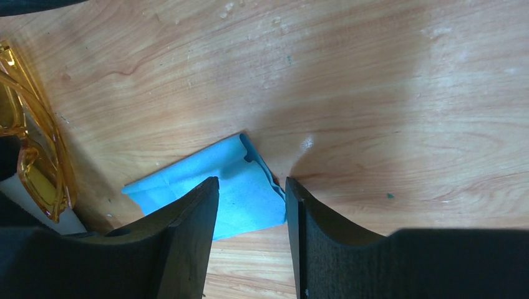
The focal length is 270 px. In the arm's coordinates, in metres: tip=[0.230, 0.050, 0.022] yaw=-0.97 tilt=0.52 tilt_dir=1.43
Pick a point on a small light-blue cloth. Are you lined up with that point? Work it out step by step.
Small light-blue cloth: pixel (230, 161)
Spot straight below the gripper: (257, 175)
Gap right in the image ~ -0.016 m
Gap up in the image ~ 0.007 m
Image right, in the arm's axes = (cos(yaw), sin(yaw)) = (cos(-0.97), sin(-0.97)) = (0.565, -0.825)
Image up, in the arm's axes = (-sin(yaw), cos(yaw)) = (0.825, 0.565)
Move = gap right * image right + gap up * image up = -0.016 * (0.565, -0.825) + 0.007 * (0.825, 0.565) = (-0.003, 0.017) m
Goal = tip + move = (0.230, 0.050) + (-0.003, 0.017) = (0.227, 0.067) m
Length of the move = sqrt((-0.003)**2 + 0.017**2) = 0.017 m
Lined up (within 0.02 m)? 0.017 < 0.02, so yes
